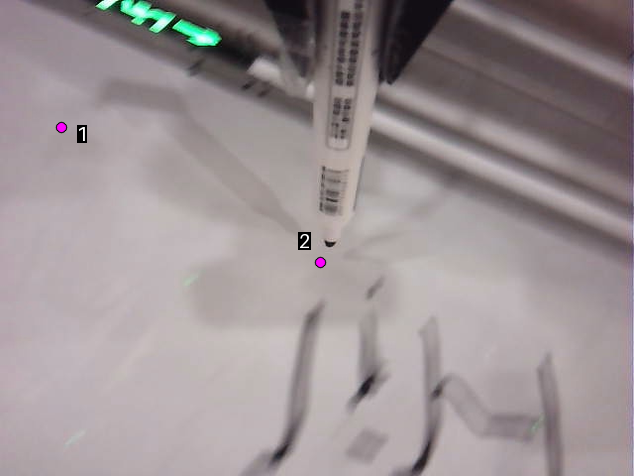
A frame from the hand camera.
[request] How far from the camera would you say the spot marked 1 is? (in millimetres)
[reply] 189 millimetres
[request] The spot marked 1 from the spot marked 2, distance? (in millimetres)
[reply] 122 millimetres
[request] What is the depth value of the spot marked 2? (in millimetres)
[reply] 188 millimetres
